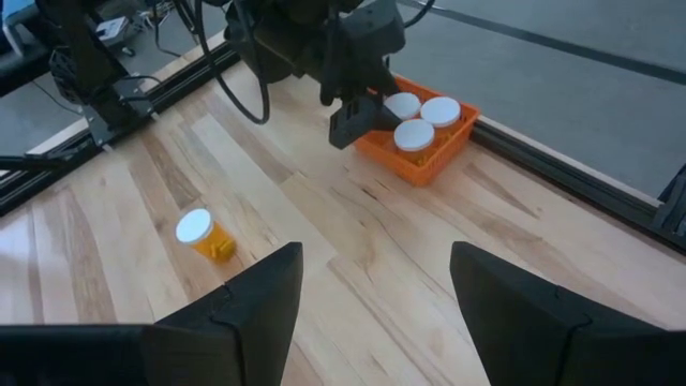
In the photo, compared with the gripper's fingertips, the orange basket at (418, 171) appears higher.
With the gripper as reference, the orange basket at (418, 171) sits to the right.
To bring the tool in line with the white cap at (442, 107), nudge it right.
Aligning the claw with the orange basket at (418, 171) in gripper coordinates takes 7 centimeters to the right and 5 centimeters down.
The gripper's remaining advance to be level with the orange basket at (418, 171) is 28 centimeters.
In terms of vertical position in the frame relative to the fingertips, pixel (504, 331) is further down.
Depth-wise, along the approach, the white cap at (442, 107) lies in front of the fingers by 32 centimeters.
